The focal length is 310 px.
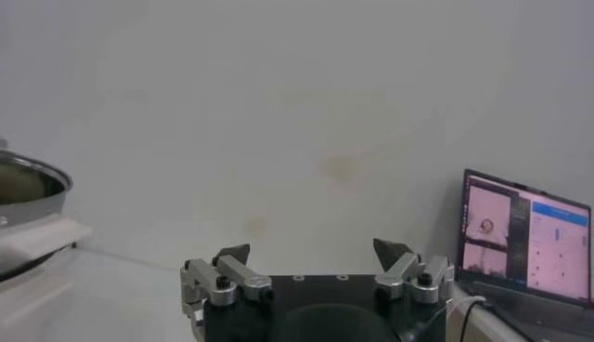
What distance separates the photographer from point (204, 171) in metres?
0.684

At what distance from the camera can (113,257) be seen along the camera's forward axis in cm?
65.9

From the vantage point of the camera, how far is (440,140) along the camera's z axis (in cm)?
74.6

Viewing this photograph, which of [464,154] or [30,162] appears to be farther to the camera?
[464,154]

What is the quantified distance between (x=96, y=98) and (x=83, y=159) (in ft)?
0.437

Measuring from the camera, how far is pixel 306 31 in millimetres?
682

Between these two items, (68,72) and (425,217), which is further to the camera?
(425,217)

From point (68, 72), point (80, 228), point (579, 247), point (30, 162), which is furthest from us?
point (579, 247)

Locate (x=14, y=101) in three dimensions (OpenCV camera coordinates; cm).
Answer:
(-58.2, -15.3, 61.9)

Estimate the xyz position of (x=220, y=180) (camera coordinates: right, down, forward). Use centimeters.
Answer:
(-17.8, 0.9, 69.0)

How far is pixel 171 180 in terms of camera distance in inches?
26.60

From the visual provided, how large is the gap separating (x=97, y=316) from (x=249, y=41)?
589 millimetres

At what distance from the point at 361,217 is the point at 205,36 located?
539 mm

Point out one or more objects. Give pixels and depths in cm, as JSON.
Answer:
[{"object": "steamer", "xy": [28, 191], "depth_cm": 41.0}]

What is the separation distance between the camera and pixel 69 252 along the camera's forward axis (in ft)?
2.064

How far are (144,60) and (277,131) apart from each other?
0.320 m

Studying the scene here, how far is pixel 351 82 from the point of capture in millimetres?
706

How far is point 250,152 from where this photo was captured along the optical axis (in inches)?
27.30
